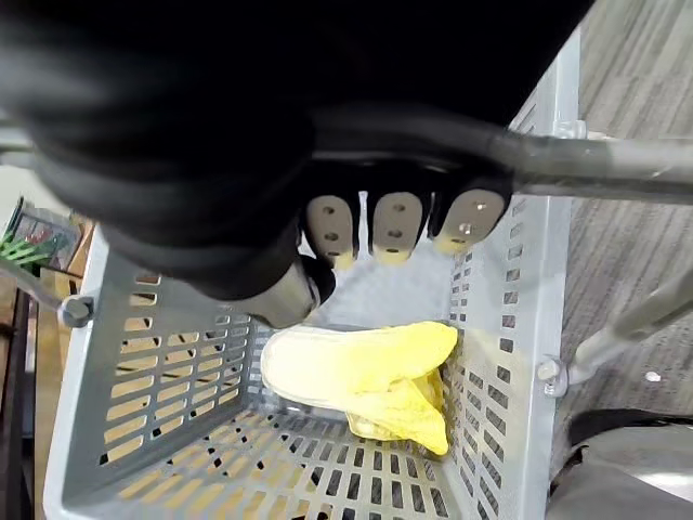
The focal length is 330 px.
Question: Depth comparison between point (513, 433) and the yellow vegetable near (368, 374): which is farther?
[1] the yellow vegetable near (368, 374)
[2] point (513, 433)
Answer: 1

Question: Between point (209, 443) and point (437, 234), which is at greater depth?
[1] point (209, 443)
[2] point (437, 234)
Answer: 1

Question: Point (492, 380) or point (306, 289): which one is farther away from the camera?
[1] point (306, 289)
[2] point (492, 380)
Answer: 2

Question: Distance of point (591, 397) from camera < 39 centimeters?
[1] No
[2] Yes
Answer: 1

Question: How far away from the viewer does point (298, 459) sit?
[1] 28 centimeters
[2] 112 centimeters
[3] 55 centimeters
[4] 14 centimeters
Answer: 1

